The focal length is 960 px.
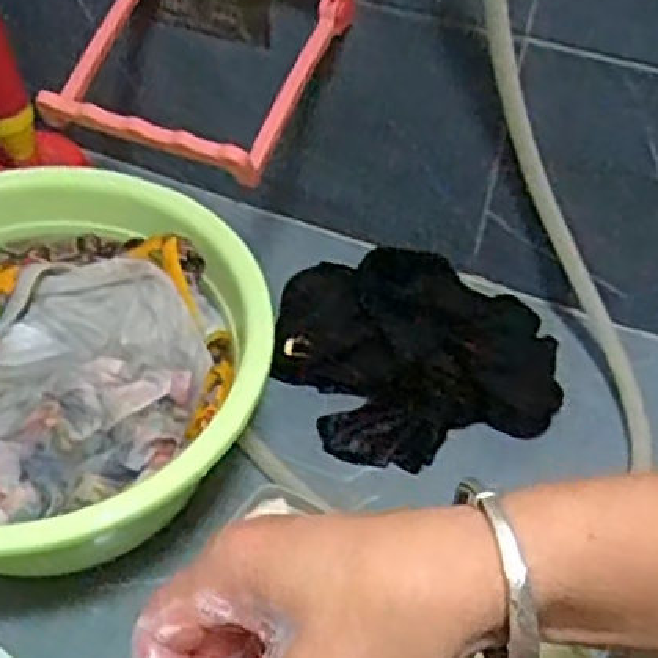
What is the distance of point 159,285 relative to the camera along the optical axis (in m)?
0.84

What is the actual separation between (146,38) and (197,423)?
47.6cm

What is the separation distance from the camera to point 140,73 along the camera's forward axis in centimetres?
105.1

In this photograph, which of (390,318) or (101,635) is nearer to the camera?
(101,635)

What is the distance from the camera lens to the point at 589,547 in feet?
0.92

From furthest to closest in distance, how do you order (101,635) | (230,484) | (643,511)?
1. (230,484)
2. (101,635)
3. (643,511)

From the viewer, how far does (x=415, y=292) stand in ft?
3.15

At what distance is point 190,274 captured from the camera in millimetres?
860

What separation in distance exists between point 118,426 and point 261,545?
489 millimetres

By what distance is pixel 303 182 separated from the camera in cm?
107.4

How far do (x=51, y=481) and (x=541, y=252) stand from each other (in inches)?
22.23

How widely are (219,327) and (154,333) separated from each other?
5.7 cm

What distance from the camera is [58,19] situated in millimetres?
1109

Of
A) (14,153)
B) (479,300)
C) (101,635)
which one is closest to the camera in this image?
(101,635)

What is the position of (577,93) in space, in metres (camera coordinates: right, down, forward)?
(0.217, -0.207, 0.890)

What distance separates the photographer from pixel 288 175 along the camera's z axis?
3.514 feet

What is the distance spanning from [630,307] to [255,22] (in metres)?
0.48

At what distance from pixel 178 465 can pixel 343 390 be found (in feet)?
0.93

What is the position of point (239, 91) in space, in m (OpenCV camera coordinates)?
(-0.098, -0.253, 1.037)

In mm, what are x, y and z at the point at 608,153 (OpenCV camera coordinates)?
(254, -160, 925)

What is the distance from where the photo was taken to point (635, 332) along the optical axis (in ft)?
3.36

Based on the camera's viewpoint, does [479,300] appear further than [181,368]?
Yes
